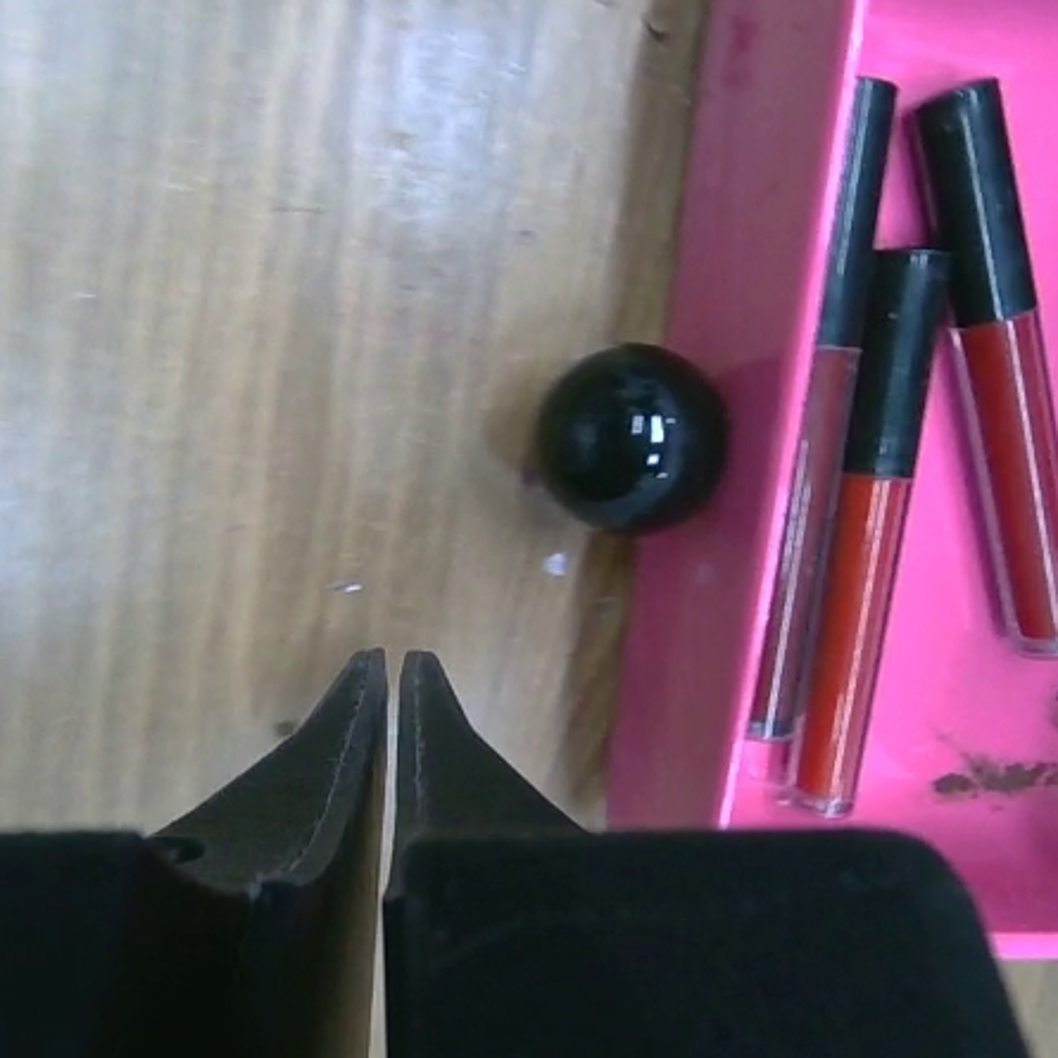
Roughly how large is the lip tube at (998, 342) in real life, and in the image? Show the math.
True size: about 10.3 cm
Endpoints: (956, 90), (1051, 655)
Size in pixels = sqrt((1051 - 956)^2 + (655 - 90)^2) = 573 px
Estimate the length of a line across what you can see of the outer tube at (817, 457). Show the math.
True size: about 10.9 cm
Endpoints: (770, 737), (881, 81)
Size in pixels = sqrt((881 - 770)^2 + (737 - 81)^2) = 665 px
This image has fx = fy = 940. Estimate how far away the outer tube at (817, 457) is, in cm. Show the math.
Depth = focal length * true size / size in pixels = 940 * 10.9 / 665 = 15.4 cm
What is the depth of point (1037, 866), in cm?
19.2
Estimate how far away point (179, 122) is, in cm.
14.8
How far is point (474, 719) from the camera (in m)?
0.18
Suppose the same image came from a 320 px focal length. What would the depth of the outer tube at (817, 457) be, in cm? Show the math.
Depth = focal length * true size / size in pixels = 320 * 10.9 / 665 = 5.2 cm
